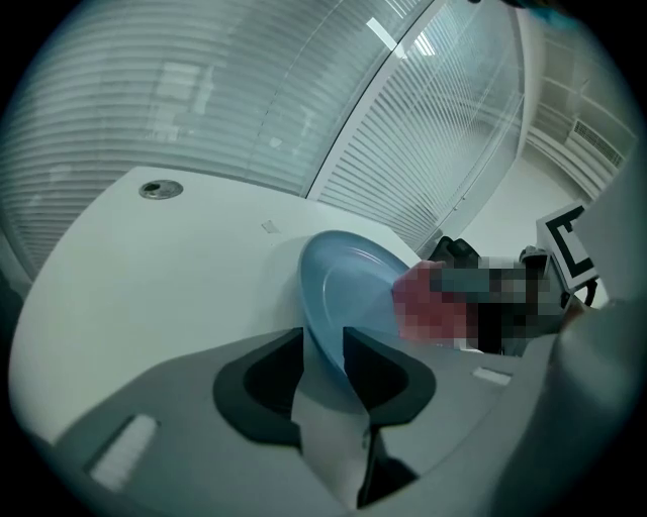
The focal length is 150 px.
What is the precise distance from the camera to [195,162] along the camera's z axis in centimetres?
22.1

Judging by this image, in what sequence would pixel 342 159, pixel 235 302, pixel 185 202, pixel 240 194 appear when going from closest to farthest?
pixel 235 302 < pixel 185 202 < pixel 240 194 < pixel 342 159

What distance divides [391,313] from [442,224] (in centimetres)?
121.0

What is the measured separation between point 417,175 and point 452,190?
1.588 ft

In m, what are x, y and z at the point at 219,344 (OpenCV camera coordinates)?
(-0.070, 0.060, 0.083)

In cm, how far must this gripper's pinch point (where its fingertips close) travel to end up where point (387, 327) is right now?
8.2

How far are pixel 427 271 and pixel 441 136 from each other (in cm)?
63.6

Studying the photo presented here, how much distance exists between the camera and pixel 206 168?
0.794 ft

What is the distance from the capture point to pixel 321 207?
369 mm

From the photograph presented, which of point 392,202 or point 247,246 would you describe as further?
point 392,202

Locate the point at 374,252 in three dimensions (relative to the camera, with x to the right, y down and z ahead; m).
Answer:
(0.075, -0.005, 0.218)

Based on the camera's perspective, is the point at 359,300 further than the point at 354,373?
Yes

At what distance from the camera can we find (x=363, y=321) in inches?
5.73

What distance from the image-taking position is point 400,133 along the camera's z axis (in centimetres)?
35.7

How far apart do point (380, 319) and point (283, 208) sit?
0.24 metres

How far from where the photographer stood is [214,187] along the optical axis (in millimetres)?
211

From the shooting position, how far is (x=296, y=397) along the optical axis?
3.17 inches

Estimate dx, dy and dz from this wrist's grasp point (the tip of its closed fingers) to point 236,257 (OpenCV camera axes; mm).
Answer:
(-97, -52, 32)

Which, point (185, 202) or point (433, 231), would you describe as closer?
point (185, 202)

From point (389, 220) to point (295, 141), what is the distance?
50.6 cm

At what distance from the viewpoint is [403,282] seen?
0.594 ft

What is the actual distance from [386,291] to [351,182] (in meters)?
0.35

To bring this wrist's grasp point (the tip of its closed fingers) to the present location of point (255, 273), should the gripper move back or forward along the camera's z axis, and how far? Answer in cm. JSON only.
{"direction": "forward", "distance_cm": 3.2}

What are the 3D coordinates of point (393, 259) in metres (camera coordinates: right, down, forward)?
(0.110, 0.004, 0.226)

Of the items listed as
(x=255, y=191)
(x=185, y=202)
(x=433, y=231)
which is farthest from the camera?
(x=433, y=231)

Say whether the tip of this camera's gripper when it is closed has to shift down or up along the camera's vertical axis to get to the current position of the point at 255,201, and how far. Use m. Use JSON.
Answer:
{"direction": "up", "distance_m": 0.147}

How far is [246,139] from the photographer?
0.801 feet
